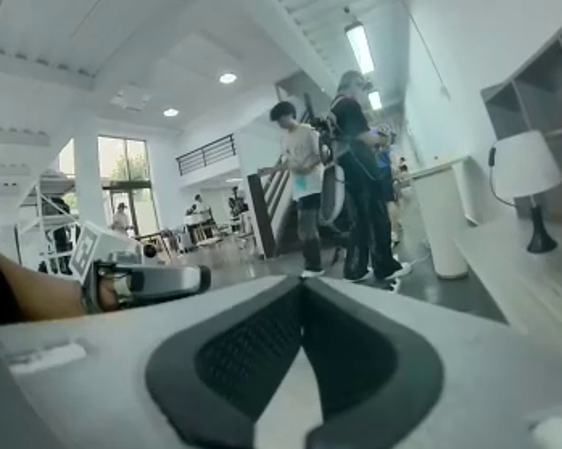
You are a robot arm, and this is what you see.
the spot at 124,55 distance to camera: 175 cm
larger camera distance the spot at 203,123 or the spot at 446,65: the spot at 203,123
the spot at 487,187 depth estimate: 139 cm
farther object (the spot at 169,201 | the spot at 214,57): the spot at 169,201
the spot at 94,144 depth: 235 cm
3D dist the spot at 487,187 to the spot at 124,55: 327 cm
